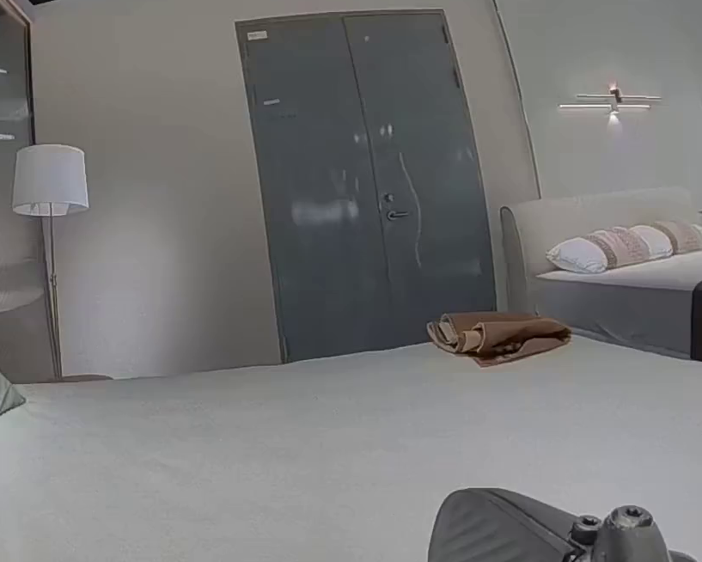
### In this picture, how far from the camera is the surface at (70, 32)?
The depth is 2.53 metres.

### In this picture, how far from the camera is the surface at (271, 223)?
The depth is 2.86 metres.

### In this picture, how far from the camera is the surface at (283, 12)?
The depth is 2.84 metres.

### In this picture, how far from the camera is the surface at (351, 266)?
The depth is 2.99 metres.

### In this picture, how far from the camera is the surface at (361, 283)?
The depth is 3.01 metres.

